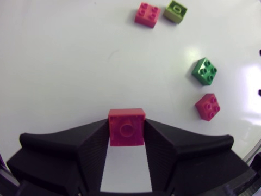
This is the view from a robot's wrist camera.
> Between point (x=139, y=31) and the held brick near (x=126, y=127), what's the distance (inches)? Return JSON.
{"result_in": 5.5}
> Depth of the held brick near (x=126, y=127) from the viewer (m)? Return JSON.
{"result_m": 0.100}
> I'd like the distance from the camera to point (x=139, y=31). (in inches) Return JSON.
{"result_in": 6.5}
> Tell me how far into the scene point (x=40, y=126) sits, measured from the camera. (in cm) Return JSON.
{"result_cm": 15.7}
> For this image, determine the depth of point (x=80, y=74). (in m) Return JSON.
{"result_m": 0.160}
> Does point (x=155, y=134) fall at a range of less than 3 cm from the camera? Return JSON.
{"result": false}
